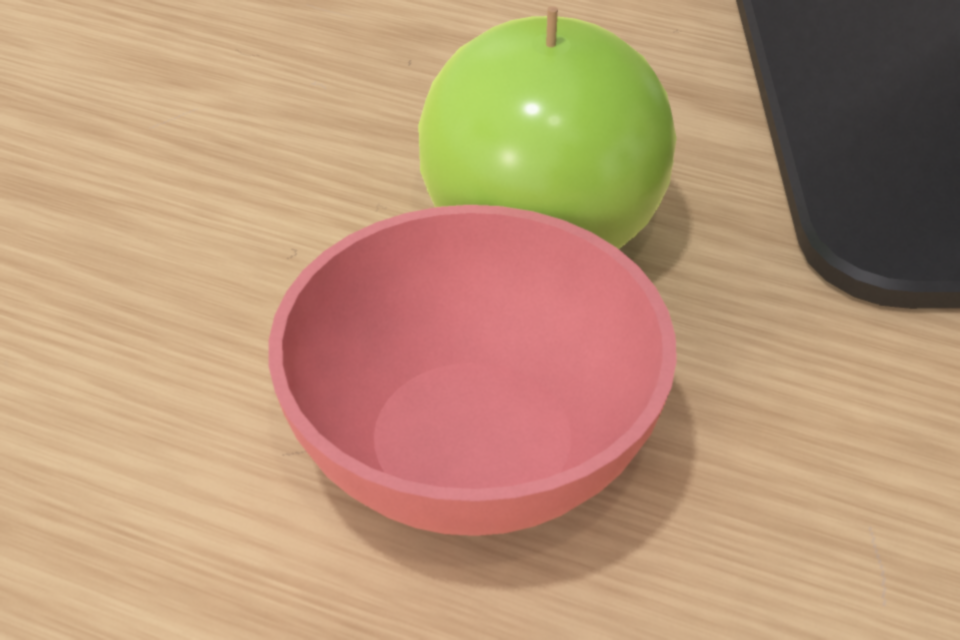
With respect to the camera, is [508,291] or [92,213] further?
[92,213]

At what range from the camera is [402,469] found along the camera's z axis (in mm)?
328

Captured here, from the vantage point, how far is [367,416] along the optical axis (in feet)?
1.105

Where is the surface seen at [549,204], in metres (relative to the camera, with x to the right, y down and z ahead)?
(0.017, -0.028, 0.342)

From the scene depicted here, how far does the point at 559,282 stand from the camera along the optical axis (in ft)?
1.129

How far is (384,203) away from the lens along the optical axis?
40.0 centimetres

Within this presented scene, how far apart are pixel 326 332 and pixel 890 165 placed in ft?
0.559

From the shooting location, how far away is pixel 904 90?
422mm

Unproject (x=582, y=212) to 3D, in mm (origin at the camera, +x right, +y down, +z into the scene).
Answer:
(25, -26, 344)

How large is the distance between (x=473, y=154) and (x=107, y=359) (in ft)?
0.348

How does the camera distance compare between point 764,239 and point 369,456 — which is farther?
point 764,239

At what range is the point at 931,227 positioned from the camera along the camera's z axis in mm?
379

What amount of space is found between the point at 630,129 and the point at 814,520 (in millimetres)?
102

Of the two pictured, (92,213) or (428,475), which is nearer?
(428,475)

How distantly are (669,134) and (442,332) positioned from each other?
0.248ft

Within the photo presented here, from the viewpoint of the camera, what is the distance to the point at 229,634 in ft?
0.989

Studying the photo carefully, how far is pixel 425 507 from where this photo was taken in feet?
0.934
